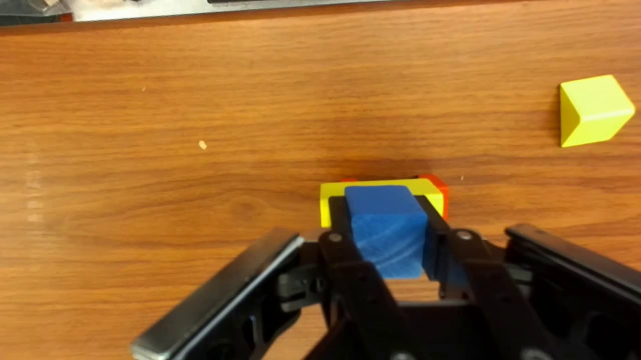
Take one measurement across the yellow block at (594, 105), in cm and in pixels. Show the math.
Real size: about 3.8 cm
Endpoints: (590, 78), (600, 141)
Apparent size = sqrt((600 - 590)^2 + (141 - 78)^2) = 64 px
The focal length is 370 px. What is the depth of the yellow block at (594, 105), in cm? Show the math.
Distance from the camera = focal length * real size / apparent size = 370 * 3.8 / 64 = 22.0 cm
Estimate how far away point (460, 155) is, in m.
0.233
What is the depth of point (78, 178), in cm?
24.6
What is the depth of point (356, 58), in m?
0.221
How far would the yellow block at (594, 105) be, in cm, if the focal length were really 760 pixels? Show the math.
Distance from the camera = focal length * real size / apparent size = 760 * 3.8 / 64 = 45.1 cm
